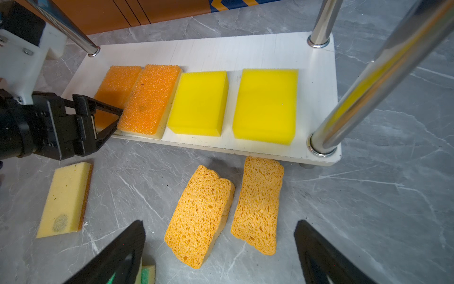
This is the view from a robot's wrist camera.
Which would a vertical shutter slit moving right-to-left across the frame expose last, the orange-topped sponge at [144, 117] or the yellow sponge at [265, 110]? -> The orange-topped sponge
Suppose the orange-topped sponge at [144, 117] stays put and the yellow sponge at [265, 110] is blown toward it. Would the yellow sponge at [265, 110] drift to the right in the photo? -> No
